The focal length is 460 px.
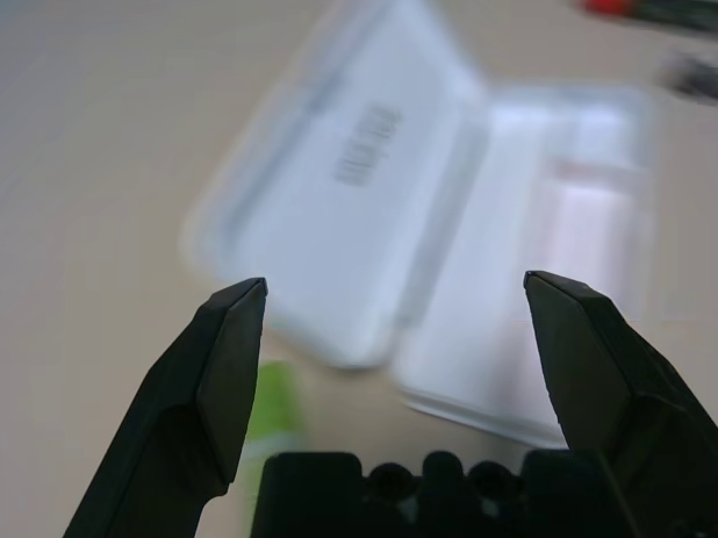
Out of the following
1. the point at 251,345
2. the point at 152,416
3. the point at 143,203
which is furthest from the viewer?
the point at 143,203

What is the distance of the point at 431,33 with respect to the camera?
0.849 feet

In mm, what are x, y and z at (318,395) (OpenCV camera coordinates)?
(-16, 52, 189)

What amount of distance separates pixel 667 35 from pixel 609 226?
0.505ft

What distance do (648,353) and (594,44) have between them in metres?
0.266

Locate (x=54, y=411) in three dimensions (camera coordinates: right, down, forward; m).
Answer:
(-0.143, 0.067, 0.214)

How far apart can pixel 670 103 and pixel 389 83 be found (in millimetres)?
147

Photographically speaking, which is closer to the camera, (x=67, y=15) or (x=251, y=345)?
(x=251, y=345)

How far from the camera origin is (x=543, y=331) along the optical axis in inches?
4.38

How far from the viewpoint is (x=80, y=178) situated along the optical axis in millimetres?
319

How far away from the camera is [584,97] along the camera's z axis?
0.835 ft

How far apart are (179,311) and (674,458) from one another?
214 millimetres

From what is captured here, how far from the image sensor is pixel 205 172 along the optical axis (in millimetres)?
290

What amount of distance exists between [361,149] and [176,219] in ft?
0.417

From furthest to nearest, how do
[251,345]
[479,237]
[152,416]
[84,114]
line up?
1. [84,114]
2. [479,237]
3. [251,345]
4. [152,416]

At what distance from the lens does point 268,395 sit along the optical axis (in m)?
0.194

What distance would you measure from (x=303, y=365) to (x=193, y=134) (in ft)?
0.661

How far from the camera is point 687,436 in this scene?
2.63 inches

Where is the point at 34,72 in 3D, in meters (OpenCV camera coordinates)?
(-0.309, -0.187, 0.438)

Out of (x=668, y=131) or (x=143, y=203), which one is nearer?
(x=668, y=131)

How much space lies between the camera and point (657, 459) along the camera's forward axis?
0.072 m

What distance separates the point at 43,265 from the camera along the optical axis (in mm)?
276

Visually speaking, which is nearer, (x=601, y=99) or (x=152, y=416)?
(x=152, y=416)
